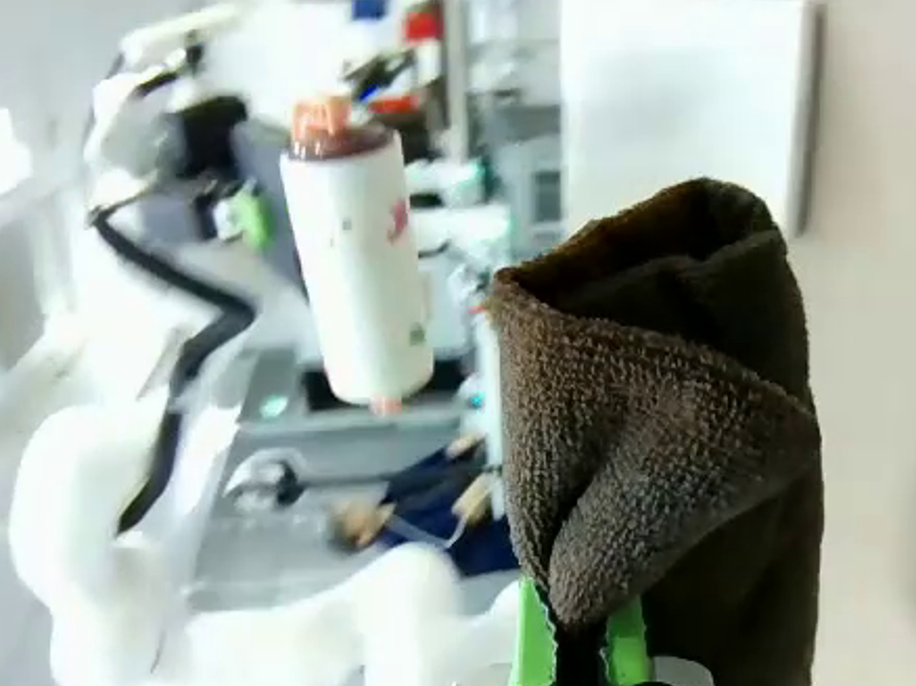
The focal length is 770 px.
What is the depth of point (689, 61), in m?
0.32
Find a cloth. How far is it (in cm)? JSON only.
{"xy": [657, 400], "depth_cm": 12.2}
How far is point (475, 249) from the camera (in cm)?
223.8
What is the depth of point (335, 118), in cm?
27.3
